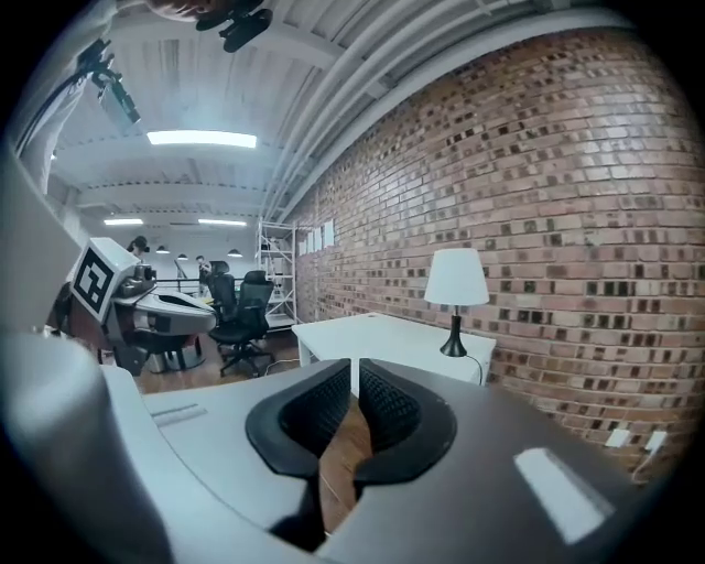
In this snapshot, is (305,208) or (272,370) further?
(305,208)

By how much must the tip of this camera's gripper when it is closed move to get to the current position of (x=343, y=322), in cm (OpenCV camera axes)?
(-5.5, 21.7, 87.5)

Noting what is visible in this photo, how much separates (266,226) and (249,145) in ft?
4.495

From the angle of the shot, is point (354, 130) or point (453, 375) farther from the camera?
point (354, 130)

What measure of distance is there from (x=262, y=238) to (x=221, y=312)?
1.309m

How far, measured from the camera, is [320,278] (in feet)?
6.498

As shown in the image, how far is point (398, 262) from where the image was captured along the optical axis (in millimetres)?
1032

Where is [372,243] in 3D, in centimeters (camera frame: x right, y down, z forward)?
(14.5, -24.9, 122.3)

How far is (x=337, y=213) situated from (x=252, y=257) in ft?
14.018

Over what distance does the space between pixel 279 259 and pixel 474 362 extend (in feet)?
11.911

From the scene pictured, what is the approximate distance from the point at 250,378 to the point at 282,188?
286.6 cm

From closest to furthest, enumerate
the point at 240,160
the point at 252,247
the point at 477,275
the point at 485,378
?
the point at 477,275 < the point at 485,378 < the point at 240,160 < the point at 252,247

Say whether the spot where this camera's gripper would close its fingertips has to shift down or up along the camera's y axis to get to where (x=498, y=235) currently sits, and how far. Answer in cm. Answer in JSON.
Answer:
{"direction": "up", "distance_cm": 23.3}

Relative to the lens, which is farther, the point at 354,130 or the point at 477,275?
the point at 354,130

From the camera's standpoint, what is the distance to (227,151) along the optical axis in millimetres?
1810

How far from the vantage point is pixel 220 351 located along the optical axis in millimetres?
1785

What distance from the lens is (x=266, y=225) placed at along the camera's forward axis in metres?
2.498

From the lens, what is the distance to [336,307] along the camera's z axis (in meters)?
1.676

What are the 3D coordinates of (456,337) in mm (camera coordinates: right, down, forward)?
(358, 210, 507)

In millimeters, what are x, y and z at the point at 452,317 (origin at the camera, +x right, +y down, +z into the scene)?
(345, 141, 524)

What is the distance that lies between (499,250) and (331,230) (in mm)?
1510

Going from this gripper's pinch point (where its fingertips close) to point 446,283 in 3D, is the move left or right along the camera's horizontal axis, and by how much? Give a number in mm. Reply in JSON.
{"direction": "right", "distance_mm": 289}

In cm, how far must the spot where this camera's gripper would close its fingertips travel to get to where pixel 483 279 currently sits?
51.9

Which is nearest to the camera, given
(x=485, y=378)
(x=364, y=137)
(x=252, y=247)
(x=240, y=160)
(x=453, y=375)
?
(x=453, y=375)

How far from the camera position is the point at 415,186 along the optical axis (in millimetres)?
897

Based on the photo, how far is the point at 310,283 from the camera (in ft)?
7.426

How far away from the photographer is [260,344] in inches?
86.16
